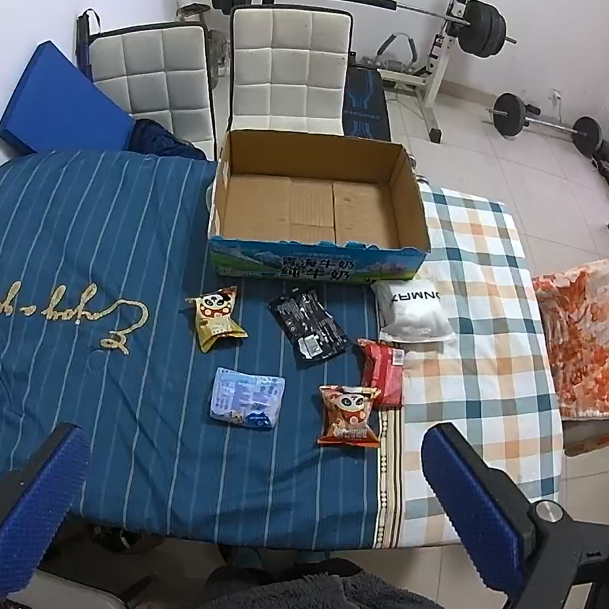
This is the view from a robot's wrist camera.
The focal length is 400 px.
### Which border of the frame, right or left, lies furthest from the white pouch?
left

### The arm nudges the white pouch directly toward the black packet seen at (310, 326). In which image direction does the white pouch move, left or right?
left

